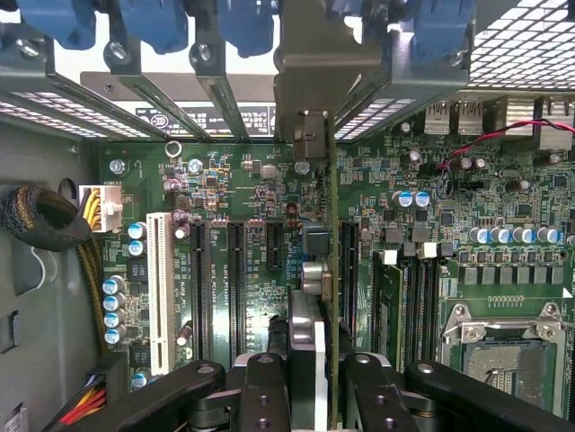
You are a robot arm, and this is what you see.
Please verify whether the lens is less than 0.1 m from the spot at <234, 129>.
Nope
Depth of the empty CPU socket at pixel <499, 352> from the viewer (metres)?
~0.206 m
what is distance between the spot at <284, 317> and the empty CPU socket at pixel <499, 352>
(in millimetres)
~128 mm
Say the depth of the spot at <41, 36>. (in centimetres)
~8.1 cm
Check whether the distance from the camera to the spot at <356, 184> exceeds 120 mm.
Yep
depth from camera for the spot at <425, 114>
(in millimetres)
~180 mm
